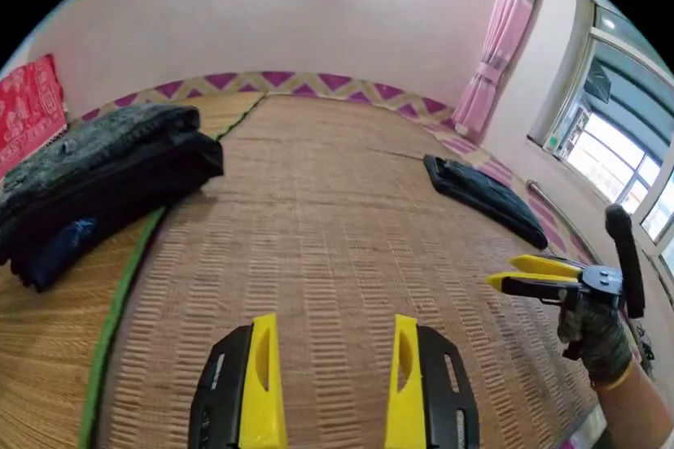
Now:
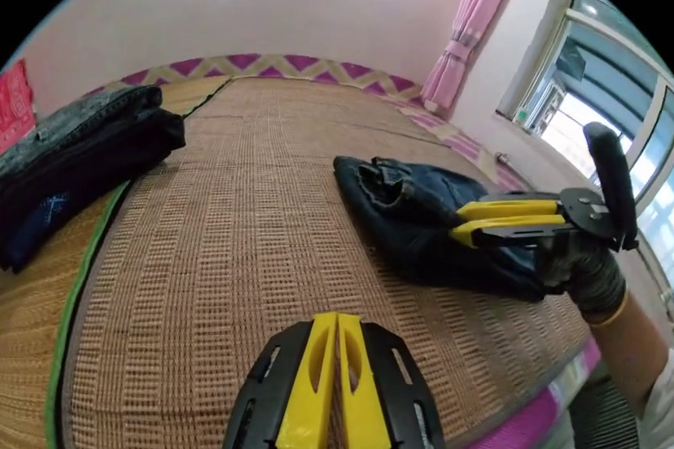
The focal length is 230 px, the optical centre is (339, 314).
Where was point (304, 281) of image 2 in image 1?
[353, 344]
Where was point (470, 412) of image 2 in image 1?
out of view
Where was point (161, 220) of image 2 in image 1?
[202, 260]
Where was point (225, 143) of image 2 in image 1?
[265, 172]
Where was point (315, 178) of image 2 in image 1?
[360, 219]
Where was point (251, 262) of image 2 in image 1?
[298, 320]
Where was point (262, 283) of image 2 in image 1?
[311, 345]
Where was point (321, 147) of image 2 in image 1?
[363, 181]
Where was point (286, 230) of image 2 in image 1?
[333, 283]
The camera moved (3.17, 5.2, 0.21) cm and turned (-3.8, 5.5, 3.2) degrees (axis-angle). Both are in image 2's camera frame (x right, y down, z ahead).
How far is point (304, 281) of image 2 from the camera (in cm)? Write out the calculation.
Match in image 1: (353, 344)
Lens distortion: small
Without the rotation = (353, 344) rotated by (3.8, -5.5, -3.2) degrees = (332, 328)
Parallax in y = 328 − 281 = 47 px
Pixels from centre = 328 − 314 = 14 px
Depth = (focal length × move down − pixels from centre × move ahead) ÷ parallax = (230 × 5.2 − 14 × 0.21) ÷ 47 = (1196 − 2.94) ÷ 47 = 1193.06 ÷ 47 = 25.4 cm
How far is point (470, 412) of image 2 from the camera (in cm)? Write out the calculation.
Match in image 1: out of view, so can't triangulate
Estimated depth ≈ 21.9 cm
